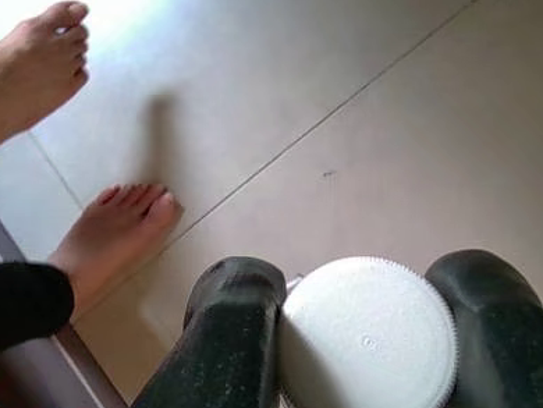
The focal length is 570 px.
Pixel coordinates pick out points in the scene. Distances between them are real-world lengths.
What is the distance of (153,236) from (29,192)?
212 millimetres

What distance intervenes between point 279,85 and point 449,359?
0.639 meters

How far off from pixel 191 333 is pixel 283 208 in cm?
60.5

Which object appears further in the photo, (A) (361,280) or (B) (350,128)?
(B) (350,128)

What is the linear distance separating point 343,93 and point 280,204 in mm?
150

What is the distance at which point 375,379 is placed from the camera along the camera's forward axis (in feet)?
0.248

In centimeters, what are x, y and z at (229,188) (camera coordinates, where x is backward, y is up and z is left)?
(-69.8, 1.8, 5.1)

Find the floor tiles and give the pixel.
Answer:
(539,126)

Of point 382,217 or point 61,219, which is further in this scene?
point 61,219

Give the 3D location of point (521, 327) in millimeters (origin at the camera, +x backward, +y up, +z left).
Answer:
(-66, -15, -31)

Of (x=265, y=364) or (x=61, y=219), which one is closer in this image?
(x=265, y=364)

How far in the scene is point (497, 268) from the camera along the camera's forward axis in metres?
0.085

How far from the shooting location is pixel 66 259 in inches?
24.70

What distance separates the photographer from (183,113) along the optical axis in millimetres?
720

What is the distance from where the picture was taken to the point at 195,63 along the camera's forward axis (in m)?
0.721

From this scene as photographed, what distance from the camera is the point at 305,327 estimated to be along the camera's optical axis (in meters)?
0.081

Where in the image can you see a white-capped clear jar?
(366, 351)

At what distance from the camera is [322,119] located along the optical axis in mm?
676

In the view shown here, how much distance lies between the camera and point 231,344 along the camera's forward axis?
6.9cm
